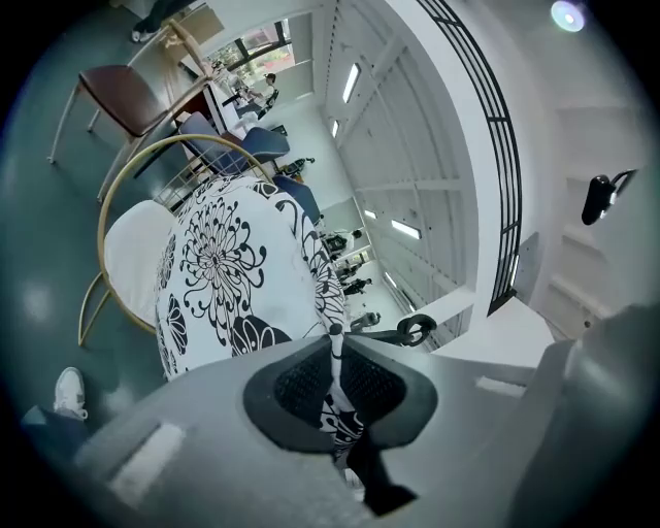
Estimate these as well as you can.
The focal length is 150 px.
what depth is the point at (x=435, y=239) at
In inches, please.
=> around 103.0 inches
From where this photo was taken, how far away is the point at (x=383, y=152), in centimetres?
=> around 297.3 centimetres
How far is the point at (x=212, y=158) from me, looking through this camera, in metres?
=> around 0.636 metres
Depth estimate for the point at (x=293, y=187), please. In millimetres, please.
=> around 939 millimetres
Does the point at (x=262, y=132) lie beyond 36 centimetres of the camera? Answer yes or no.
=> yes
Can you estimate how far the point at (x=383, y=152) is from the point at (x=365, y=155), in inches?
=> around 43.0 inches
